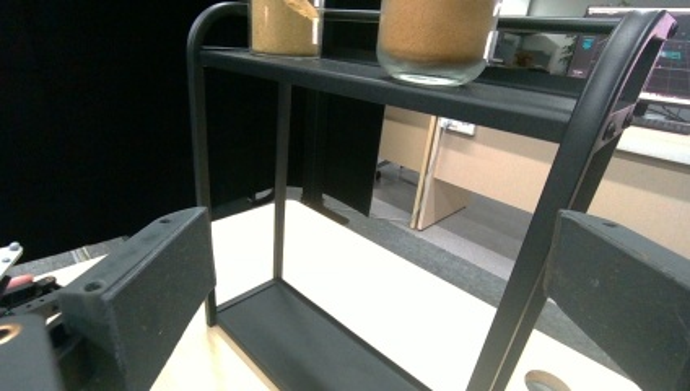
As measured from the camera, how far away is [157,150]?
1.138 meters

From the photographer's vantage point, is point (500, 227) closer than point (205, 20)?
No

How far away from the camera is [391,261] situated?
508 mm

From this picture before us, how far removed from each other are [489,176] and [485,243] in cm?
38.7

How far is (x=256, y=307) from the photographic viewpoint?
1.262 ft

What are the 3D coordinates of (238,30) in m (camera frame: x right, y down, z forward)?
(-0.341, -0.530, 1.130)

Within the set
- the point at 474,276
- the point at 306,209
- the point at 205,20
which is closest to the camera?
the point at 205,20

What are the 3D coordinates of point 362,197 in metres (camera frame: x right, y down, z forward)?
(0.080, 0.012, 1.634)

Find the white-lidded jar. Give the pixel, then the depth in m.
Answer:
(436, 38), 0.141 m

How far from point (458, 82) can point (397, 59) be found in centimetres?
2.8

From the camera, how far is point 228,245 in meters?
0.506

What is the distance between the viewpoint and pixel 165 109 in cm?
113.0

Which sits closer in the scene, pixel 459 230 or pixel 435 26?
pixel 435 26

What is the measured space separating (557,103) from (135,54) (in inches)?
46.97

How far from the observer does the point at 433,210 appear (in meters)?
1.829

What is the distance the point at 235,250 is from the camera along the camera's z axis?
49.7cm

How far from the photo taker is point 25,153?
90.9cm

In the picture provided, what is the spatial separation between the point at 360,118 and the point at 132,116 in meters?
0.820
